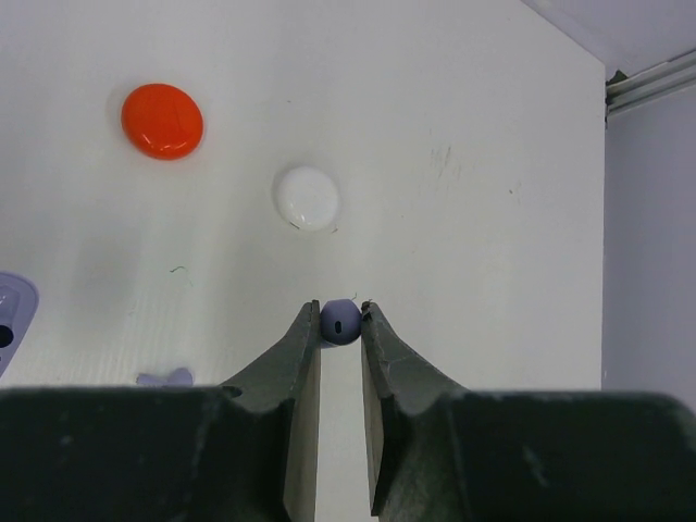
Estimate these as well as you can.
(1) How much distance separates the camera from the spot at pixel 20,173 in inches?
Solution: The z-distance from the camera to the spot at pixel 20,173 is 9.5 inches.
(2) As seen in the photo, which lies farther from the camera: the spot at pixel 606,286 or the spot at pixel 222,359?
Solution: Comparing the spot at pixel 606,286 with the spot at pixel 222,359, the object at greater depth is the spot at pixel 606,286.
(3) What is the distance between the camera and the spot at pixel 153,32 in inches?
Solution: The distance from the camera to the spot at pixel 153,32 comes out to 11.2 inches.
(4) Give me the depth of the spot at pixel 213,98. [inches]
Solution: The z-distance from the camera to the spot at pixel 213,98 is 11.9 inches.
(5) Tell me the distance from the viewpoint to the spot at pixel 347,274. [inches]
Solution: Seen from the camera, the spot at pixel 347,274 lies at a depth of 13.6 inches.
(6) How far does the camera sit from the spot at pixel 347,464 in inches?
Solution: Looking through the camera, the spot at pixel 347,464 is about 13.0 inches away.
